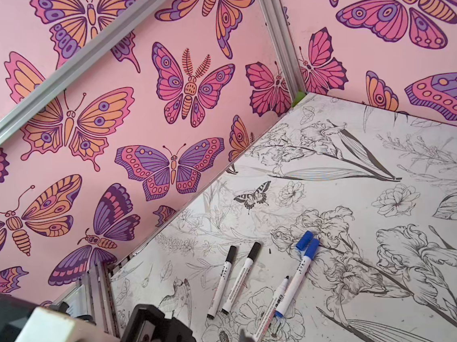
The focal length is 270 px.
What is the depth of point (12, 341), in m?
0.10
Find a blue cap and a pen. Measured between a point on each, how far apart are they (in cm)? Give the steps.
Blue cap: at (312, 249), depth ≈ 45.5 cm
Pen: at (232, 250), depth ≈ 54.0 cm
Difference across the image ≈ 12.6 cm
Depth difference = 54.0 - 45.5 = 8.5 cm
Distance = √(difference across the image² + depth difference²) = √(12.6² + 8.5²) = 15.2 cm
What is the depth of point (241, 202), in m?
0.62
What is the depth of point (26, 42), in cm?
50.7
